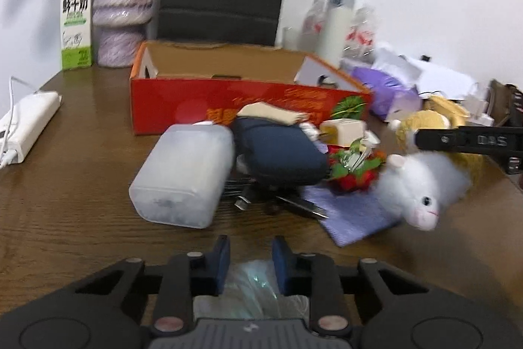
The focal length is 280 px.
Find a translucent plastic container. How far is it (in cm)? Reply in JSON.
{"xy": [178, 185], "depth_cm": 19.1}
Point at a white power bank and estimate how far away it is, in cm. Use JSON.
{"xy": [32, 114], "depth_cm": 26.9}
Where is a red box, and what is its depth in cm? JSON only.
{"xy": [178, 83], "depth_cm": 28.8}
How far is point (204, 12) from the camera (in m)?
0.498
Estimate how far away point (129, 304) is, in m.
0.072
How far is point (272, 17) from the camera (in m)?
0.524
